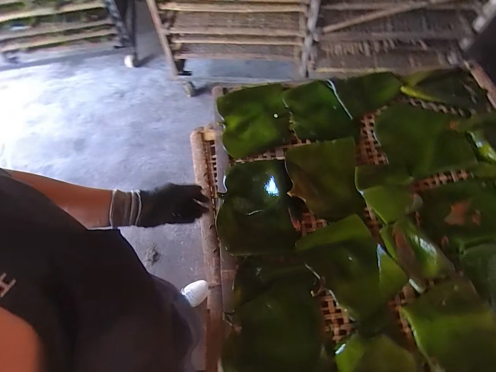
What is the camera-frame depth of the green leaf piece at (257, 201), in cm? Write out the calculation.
Opposite edges: (257, 160), (257, 254)
Actual size across the line of sight ≈ 21.8 cm
Size in pixels = 254 − 160 = 94 px
Focal length ≈ 260 px
Distance from the camera = focal length × actual size ÷ size in pixels = 260 × 21.8 ÷ 94 = 60.3 cm
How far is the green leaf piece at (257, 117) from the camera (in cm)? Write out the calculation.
Opposite edges: (222, 130), (289, 115)
Actual size across the line of sight ≈ 18.3 cm
Size in pixels = √((289 − 222)² + (130 − 115)²) = 69 px
Distance from the camera = focal length × actual size ÷ size in pixels = 260 × 18.3 ÷ 69 = 69.0 cm
